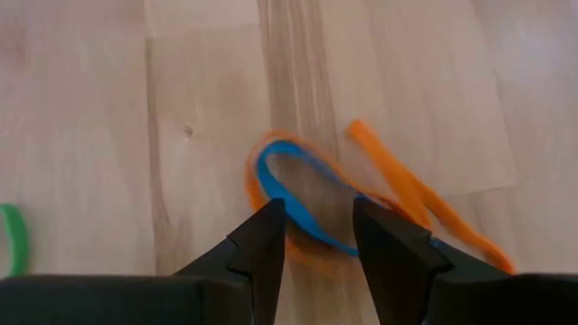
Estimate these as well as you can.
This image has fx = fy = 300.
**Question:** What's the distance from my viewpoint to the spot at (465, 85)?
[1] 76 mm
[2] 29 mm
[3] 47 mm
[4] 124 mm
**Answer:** 4

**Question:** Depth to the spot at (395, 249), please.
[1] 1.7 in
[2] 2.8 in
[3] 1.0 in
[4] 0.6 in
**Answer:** 2

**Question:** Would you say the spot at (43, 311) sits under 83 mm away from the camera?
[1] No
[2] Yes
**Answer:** 2

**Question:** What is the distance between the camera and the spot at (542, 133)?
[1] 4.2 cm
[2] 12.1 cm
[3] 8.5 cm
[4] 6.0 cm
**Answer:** 2

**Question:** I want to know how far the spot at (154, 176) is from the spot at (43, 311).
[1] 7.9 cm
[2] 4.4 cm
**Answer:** 1

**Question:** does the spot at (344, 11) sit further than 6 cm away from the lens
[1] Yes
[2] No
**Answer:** 1

